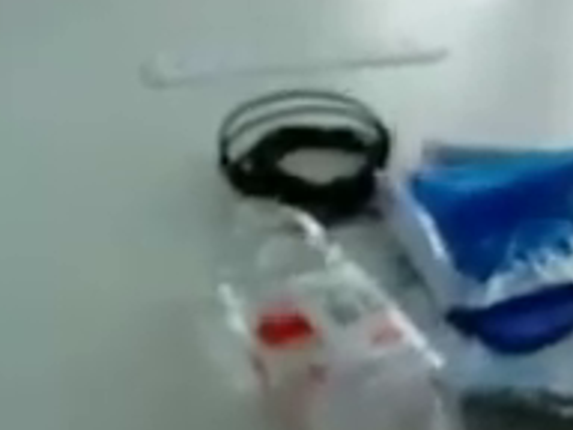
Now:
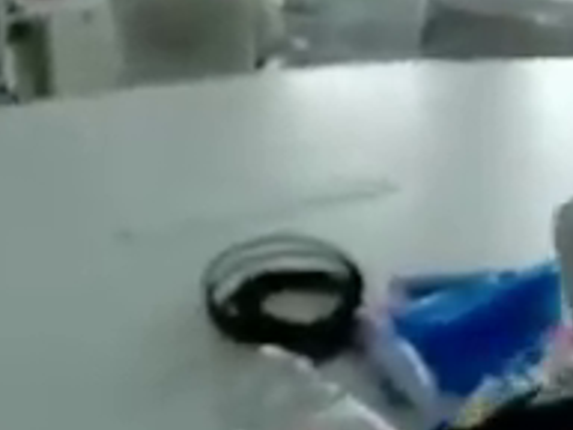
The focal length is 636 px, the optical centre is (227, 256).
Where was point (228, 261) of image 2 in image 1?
[248, 114]
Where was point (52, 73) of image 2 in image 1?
out of view
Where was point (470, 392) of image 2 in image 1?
[488, 274]
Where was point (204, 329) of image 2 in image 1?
[216, 182]
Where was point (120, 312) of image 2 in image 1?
[133, 160]
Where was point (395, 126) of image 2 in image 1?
out of view
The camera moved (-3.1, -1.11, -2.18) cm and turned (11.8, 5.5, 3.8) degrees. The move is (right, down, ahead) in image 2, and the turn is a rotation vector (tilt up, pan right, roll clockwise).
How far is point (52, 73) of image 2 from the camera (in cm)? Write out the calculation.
Match in image 1: out of view, so can't triangulate
Depth by eye ≈ 296.6 cm
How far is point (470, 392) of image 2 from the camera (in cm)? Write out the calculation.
Match in image 1: (488, 274)
Lens distortion: too large to triangulate
Depth by eye ≈ 31.8 cm
